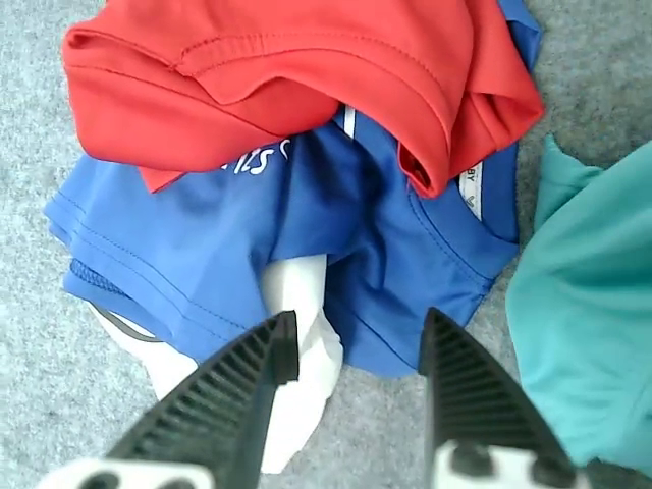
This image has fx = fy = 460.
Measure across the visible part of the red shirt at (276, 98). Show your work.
True span ≈ 19.9 cm
Opposite edges: (69, 98), (540, 98)
Span in pixels = 540 − 69 = 471 px
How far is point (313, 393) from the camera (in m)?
0.218
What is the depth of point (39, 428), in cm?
30.5
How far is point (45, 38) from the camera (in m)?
0.310
